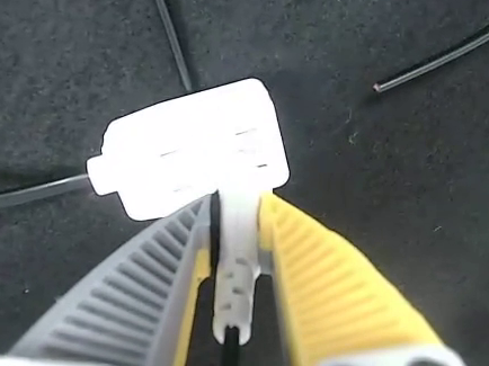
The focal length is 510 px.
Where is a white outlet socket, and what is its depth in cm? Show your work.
Pixel: (192, 149)
Opposite edges: (89, 179), (278, 128)
Size in pixels = sqrt((278 - 89)^2 + (179 - 128)^2) = 196 px
Physical size ≈ 6.0 cm
Depth = focal length * physical size / size in pixels = 510 * 6.0 / 196 = 15.6 cm
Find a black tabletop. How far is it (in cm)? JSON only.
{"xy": [410, 238], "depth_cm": 20.6}
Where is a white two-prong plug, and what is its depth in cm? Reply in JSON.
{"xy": [239, 261], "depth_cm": 12.5}
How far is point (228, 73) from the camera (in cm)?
16.5
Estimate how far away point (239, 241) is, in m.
0.13
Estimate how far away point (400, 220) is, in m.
0.20
